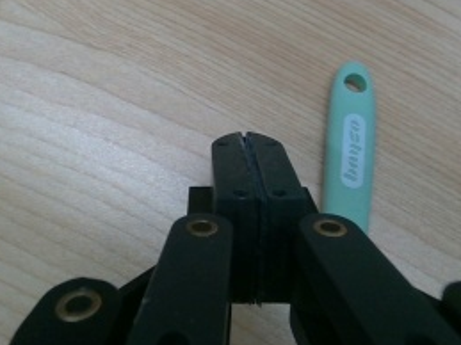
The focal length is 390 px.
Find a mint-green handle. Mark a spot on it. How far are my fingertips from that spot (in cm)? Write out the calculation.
Where the fingertips would meet: pixel (241, 162), depth ≈ 11.2 cm
Mint-green handle: pixel (353, 148), depth ≈ 12.1 cm
Ahead = object depth - fingertip depth = 12.1 - 11.2 = 0.9 cm
Right of the fingertips ≈ 3.6 cm
Down from the fingertips ≈ -0.4 cm
Total distance = sqrt(ahead^2 + right^2 + down^2) = sqrt(0.9^2 + 3.6^2 + (-0.4)^2) = 3.7 cm
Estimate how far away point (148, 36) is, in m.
0.141
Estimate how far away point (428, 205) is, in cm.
12.3
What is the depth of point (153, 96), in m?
0.133
